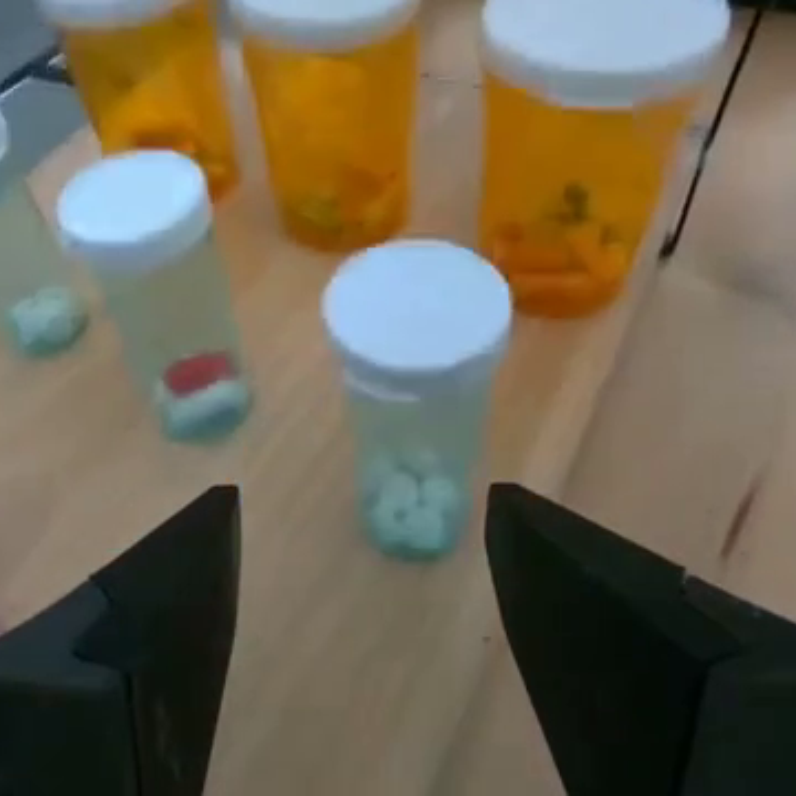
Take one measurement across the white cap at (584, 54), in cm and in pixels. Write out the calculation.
True size ≈ 4.1 cm
Edge pixels: (485, 54), (715, 54)
Apparent size = 715 − 485 = 230 px
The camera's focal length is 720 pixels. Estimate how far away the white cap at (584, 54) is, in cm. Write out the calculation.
Depth = focal length × true size / apparent size = 720 × 4.1 / 230 = 12.8 cm
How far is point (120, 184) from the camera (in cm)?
12.6
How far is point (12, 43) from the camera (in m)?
2.196
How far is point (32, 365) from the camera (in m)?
0.188
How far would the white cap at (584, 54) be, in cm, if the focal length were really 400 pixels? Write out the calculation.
Depth = focal length × true size / apparent size = 400 × 4.1 / 230 = 7.1 cm
